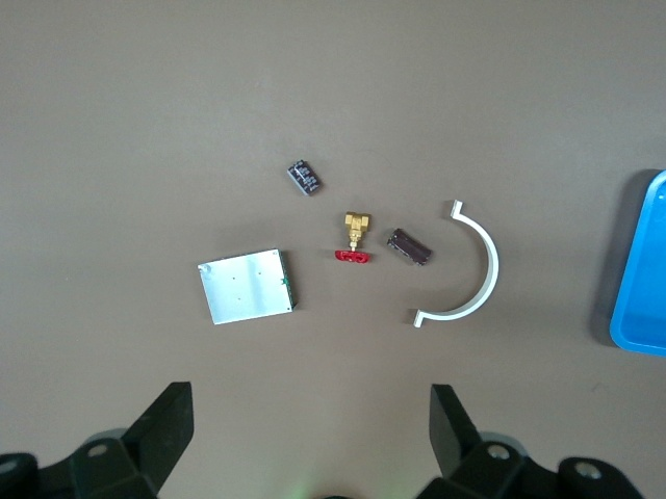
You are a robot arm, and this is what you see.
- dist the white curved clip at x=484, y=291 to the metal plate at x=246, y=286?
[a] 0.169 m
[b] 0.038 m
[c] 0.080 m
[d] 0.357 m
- [d] 0.357 m
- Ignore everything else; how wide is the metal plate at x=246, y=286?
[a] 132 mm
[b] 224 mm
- [a] 132 mm
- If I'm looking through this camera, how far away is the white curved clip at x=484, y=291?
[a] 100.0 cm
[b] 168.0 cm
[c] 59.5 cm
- [c] 59.5 cm
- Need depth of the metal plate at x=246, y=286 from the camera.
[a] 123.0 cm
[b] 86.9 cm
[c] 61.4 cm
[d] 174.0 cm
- [c] 61.4 cm
